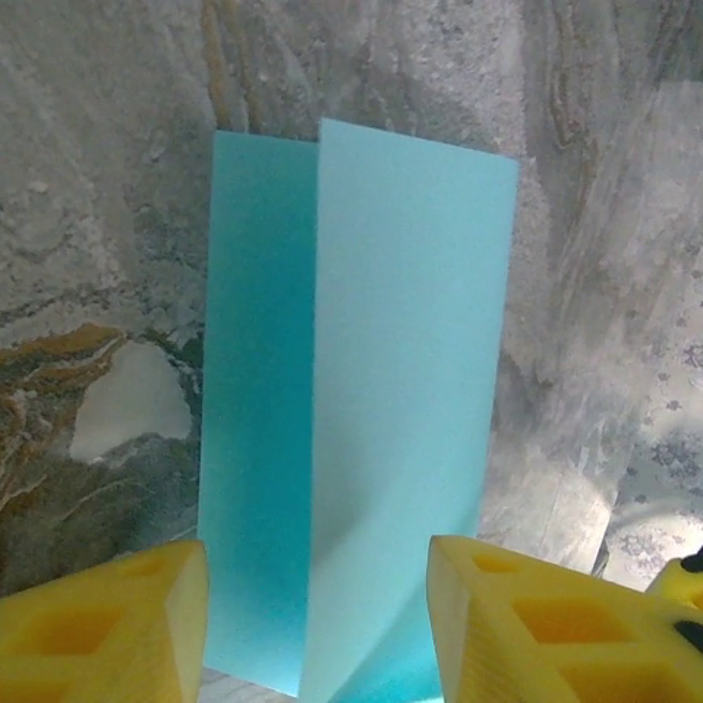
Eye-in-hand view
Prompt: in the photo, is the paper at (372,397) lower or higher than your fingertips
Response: In the photo, the paper at (372,397) appears higher than the fingertips.

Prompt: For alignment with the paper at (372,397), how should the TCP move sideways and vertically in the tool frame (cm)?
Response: About 1.0 cm to the right and 2.1 cm up.

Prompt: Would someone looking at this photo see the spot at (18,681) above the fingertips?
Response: No.

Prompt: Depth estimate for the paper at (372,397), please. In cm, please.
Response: The depth is 10.1 cm.

